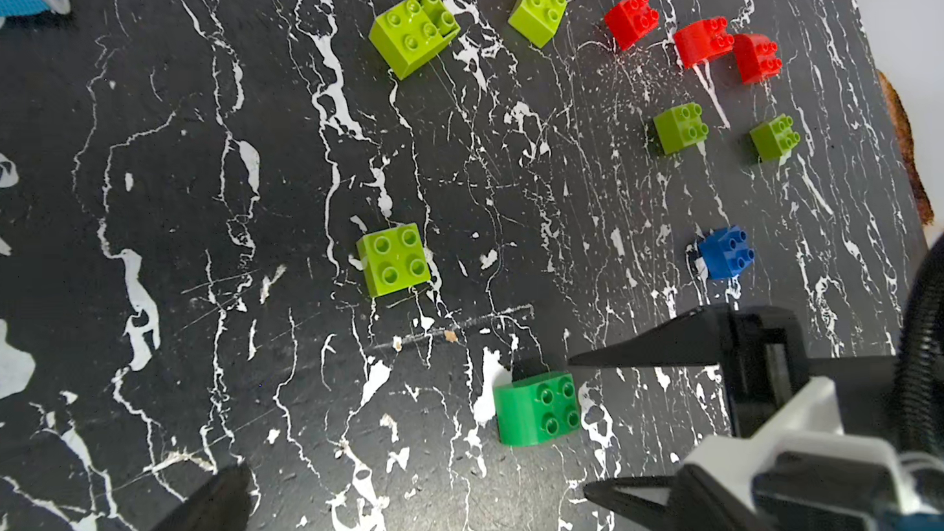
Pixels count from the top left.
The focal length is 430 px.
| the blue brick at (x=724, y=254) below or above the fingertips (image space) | above |
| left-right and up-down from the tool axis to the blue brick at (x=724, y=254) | right: 21.3 cm, down: 7.7 cm |
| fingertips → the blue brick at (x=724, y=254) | 33.6 cm |
